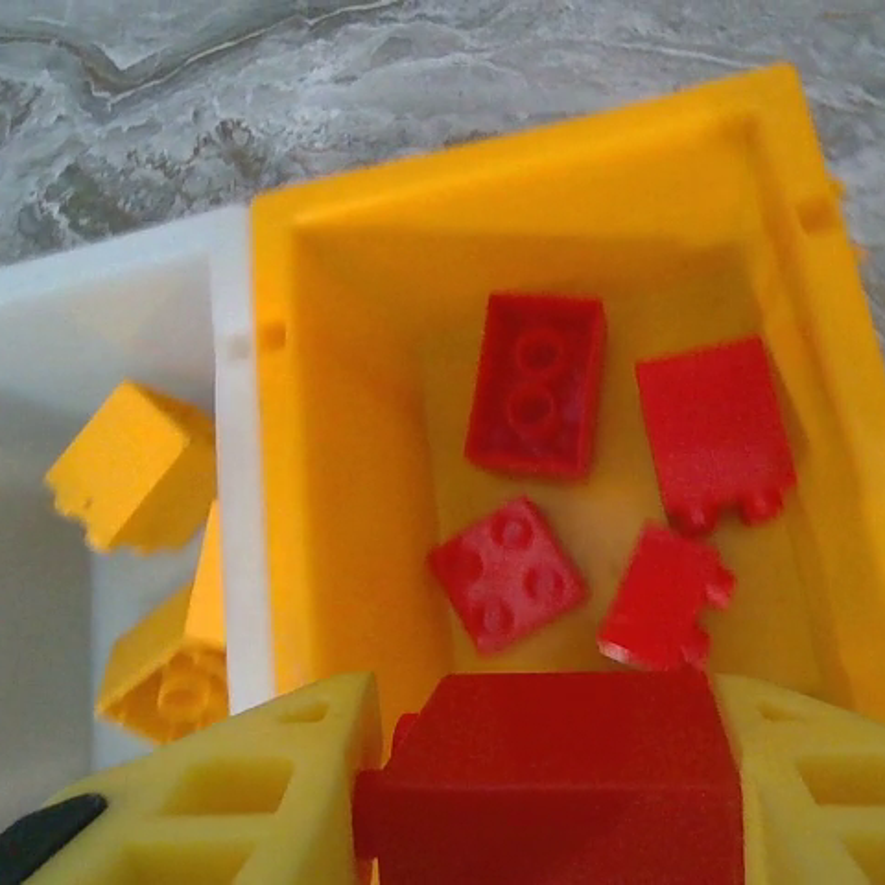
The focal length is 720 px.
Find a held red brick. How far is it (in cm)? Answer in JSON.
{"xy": [555, 786], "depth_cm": 6.6}
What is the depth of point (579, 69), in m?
0.241
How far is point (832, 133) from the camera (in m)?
0.219
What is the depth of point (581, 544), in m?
0.204
